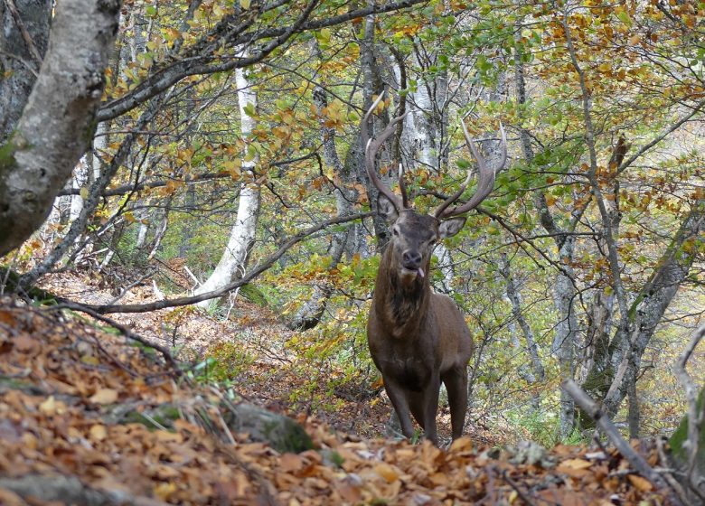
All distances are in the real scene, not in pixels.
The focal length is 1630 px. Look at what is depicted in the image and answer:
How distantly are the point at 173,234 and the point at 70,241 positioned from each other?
33049 millimetres

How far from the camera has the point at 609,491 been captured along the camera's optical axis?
295 inches

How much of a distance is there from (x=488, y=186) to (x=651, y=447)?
8.84 metres

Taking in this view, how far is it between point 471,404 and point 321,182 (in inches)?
373

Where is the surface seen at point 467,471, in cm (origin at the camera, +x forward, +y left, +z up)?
(784, -55, -105)

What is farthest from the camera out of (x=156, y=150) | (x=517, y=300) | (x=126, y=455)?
(x=517, y=300)

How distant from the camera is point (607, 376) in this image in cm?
2330

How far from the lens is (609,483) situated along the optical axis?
7609 millimetres

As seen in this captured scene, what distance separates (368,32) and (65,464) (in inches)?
554

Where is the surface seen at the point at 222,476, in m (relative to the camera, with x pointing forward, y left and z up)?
(6.13, 0.49, -0.84)

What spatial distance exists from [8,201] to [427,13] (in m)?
9.95

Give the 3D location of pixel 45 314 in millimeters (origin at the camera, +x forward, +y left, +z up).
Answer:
(8125, 1531, -309)

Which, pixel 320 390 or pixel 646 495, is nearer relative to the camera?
pixel 646 495

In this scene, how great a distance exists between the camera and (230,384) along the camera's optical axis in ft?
30.8

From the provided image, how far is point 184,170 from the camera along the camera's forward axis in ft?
55.8

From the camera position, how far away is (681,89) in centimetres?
1947

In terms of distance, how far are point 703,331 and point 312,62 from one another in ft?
92.9

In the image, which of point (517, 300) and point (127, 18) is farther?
point (517, 300)

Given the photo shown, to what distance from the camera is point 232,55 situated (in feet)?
42.7

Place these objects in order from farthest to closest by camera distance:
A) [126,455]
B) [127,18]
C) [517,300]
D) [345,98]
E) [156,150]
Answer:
[345,98] → [517,300] → [127,18] → [156,150] → [126,455]

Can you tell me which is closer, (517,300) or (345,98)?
(517,300)

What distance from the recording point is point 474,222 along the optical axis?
2037 centimetres

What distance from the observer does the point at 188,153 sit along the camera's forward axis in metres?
16.8
